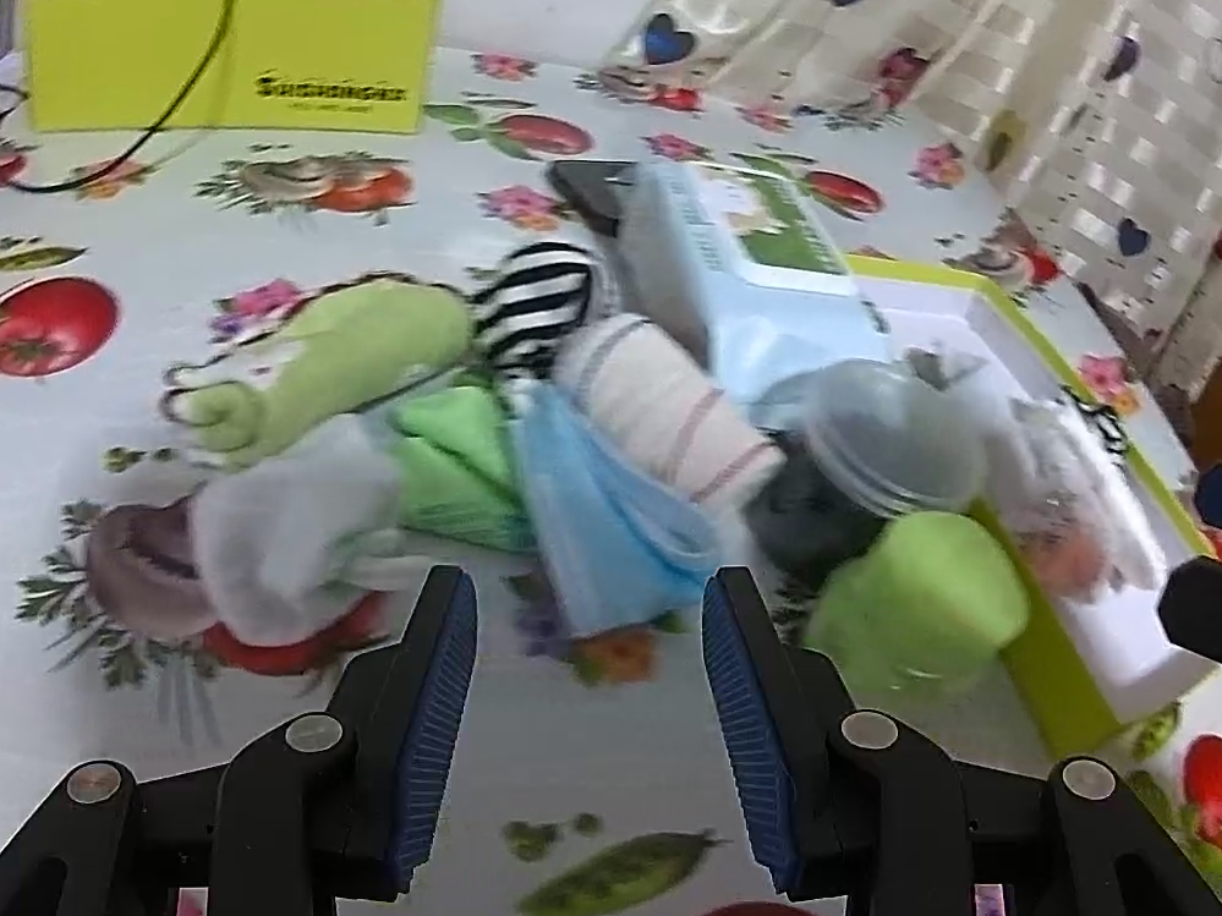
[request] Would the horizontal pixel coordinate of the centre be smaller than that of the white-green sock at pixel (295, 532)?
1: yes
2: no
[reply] 2: no
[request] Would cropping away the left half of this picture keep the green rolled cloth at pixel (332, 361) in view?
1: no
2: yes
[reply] 1: no
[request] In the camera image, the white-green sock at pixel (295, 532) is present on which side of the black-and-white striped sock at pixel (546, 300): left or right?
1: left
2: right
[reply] 1: left
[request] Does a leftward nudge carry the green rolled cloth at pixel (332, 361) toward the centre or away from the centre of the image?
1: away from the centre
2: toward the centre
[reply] 1: away from the centre
